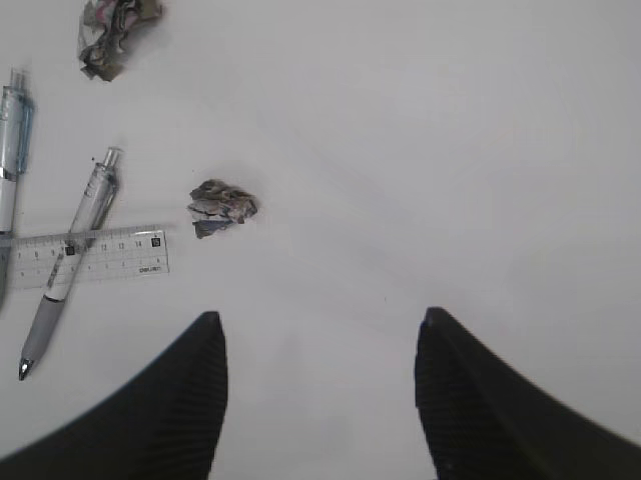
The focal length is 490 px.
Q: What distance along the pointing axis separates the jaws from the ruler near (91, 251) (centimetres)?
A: That'd be 16 centimetres.
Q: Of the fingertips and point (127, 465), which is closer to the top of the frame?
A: The fingertips are closer to the top edge than point (127, 465).
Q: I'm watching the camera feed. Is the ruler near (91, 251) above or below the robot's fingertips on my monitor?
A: In the image, the ruler near (91, 251) is above the robot's fingertips.
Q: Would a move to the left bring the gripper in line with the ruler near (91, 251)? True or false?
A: true
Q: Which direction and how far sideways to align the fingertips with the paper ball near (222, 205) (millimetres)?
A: Roughly 50 millimetres left.
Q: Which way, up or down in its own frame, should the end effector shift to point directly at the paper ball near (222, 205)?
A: You'd move down.
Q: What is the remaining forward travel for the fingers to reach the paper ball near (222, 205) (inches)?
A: I'd say 6 inches.
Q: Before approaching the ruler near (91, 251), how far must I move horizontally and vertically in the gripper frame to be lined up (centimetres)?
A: You'd move 13 centimetres left and 6 centimetres down.
